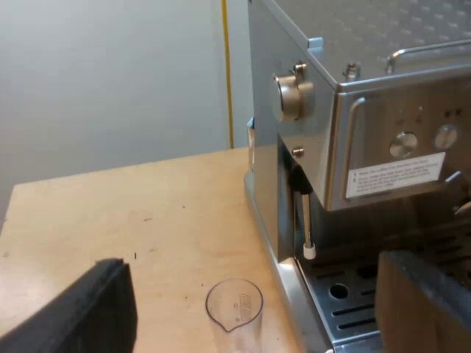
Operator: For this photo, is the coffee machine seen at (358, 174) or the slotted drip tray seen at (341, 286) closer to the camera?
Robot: coffee machine
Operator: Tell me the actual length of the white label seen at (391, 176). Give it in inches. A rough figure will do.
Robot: 3
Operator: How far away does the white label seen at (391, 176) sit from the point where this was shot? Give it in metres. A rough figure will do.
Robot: 0.30
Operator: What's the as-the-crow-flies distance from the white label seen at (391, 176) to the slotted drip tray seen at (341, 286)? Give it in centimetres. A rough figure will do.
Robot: 20
